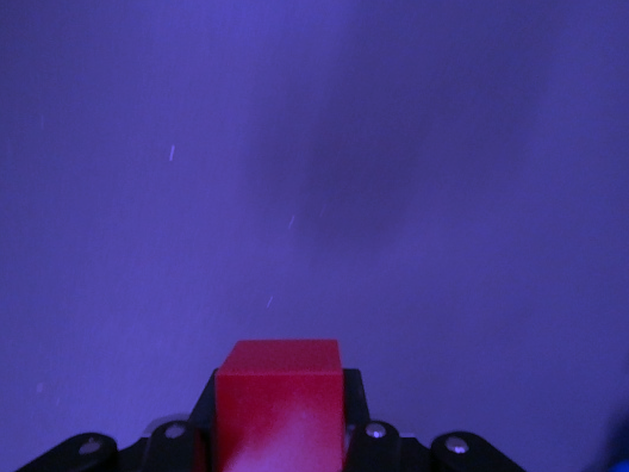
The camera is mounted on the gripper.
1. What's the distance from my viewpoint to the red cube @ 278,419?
about 124 mm
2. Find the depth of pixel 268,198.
about 239 mm
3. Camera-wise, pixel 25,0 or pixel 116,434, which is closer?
pixel 25,0
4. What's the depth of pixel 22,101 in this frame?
about 221 mm
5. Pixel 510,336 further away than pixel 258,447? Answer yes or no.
yes
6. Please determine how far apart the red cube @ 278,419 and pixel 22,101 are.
about 201 mm
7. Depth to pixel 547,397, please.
about 272 mm
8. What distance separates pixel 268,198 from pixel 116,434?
about 156 mm
